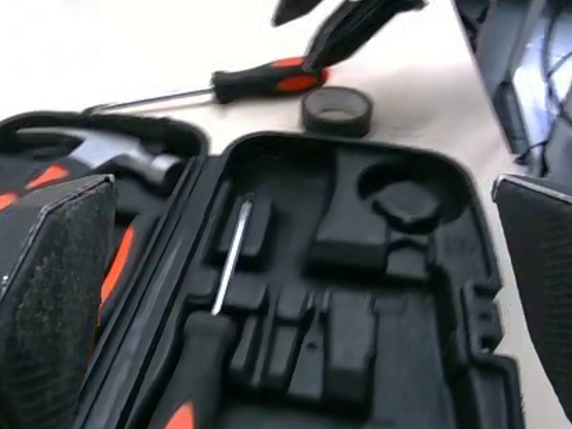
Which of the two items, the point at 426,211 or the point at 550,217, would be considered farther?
the point at 426,211

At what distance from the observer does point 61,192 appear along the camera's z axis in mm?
83

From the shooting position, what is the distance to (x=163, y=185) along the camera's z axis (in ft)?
0.98

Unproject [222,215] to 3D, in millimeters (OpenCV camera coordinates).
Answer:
(-32, 1, 280)

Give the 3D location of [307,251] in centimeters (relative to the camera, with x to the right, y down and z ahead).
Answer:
(1.1, 1.9, 27.3)

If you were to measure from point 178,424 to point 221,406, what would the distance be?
0.02 meters

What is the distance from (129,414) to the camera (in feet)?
0.62

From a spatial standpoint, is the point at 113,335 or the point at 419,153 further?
the point at 419,153

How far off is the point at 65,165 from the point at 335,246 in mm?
162

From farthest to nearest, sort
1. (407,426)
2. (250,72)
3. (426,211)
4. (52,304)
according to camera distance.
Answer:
(250,72) → (426,211) → (407,426) → (52,304)

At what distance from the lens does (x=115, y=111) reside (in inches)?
16.23

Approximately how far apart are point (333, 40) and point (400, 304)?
194 mm

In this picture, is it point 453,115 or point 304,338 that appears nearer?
point 304,338

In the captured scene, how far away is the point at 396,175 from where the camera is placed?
1.023 ft

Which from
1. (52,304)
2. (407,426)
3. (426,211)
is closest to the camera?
(52,304)

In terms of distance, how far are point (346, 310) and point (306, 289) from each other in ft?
0.06

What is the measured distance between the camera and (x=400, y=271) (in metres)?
0.26

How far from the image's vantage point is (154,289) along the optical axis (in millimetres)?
232

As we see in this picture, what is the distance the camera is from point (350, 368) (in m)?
0.21

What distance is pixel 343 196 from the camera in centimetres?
28.7

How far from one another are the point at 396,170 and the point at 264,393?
15.6cm

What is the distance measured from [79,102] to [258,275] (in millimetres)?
245

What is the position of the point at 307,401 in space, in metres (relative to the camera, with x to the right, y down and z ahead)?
(0.008, 0.072, 0.208)
